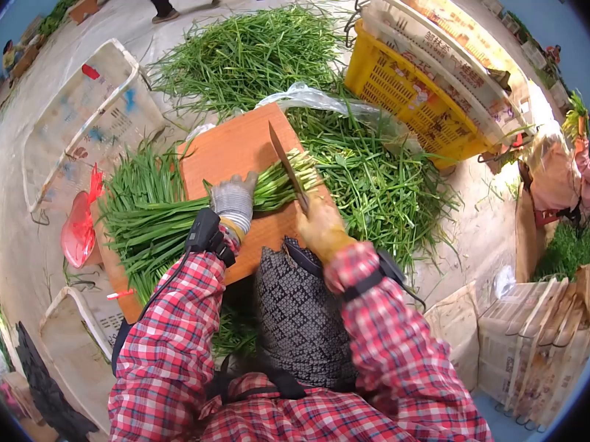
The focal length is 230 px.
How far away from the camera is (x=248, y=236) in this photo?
0.477 m

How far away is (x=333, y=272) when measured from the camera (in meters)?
0.303

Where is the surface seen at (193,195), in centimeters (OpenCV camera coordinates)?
(-22.8, -5.4, 46.9)

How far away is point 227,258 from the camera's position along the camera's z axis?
1.142 ft

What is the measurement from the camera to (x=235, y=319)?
2.116 feet

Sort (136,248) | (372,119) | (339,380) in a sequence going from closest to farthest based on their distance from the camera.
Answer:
(339,380) → (136,248) → (372,119)

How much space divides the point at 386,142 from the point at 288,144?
0.318 meters

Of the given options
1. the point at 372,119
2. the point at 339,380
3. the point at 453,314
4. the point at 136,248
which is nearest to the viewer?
the point at 339,380

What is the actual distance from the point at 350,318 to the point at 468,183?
1.012 meters

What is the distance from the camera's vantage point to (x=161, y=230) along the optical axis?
1.240 feet

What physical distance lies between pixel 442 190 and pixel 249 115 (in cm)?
84.9

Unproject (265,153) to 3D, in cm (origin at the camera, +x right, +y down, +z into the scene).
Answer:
(-6.5, -15.2, 48.9)

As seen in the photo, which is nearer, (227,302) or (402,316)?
(402,316)

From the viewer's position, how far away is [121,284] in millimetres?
422

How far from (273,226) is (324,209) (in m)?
0.150

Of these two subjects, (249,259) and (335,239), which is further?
(249,259)

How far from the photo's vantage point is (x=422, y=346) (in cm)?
22.5

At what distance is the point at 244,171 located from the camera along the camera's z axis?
0.483 m

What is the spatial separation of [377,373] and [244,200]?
0.356m

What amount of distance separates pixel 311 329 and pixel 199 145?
45.8cm

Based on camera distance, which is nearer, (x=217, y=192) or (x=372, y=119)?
(x=217, y=192)

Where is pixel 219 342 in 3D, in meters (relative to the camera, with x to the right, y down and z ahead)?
(-0.259, 0.427, 0.678)

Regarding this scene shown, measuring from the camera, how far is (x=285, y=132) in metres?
0.505
